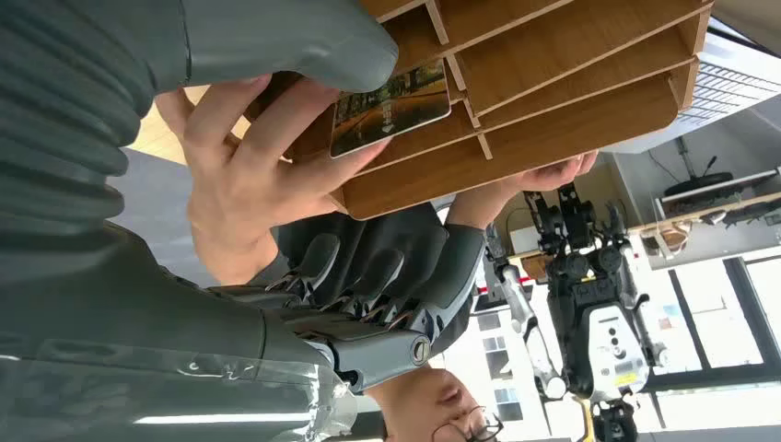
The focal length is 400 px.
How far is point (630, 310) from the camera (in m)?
1.914
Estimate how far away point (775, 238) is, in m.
2.330
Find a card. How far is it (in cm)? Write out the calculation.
Position in the image: (390, 108)
Endpoints: (331, 129), (447, 86)
Apparent size = √((447 - 331)² + (129 - 86)²) = 124 px
True size ≈ 5.3 cm
Distance = focal length · true size / apparent size = 400 · 5.3 / 124 = 17.1 cm
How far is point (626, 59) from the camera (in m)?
0.185
